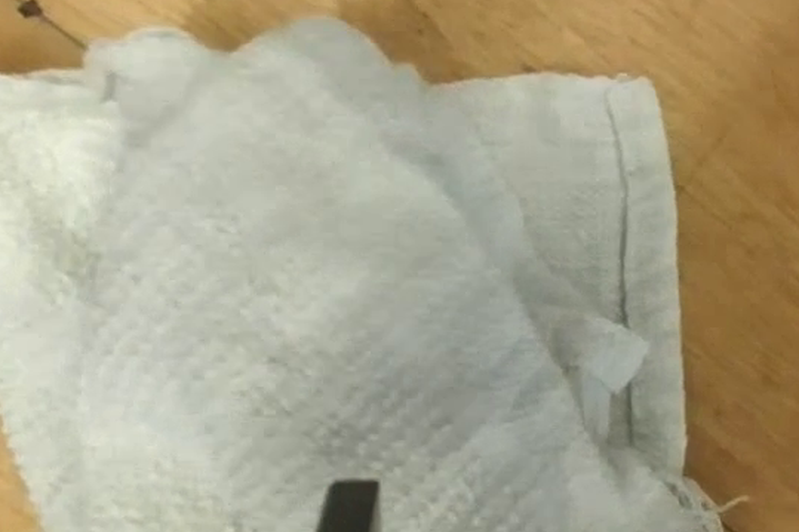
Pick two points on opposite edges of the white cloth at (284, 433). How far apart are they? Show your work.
Real span ≈ 16.3 cm
Edge pixels: (35, 505), (678, 320)
Span in the image = √((678 − 35)² + (505 − 320)²) = 669 px
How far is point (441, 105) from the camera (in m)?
0.254
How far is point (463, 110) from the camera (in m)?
0.261
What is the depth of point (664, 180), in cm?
26.5
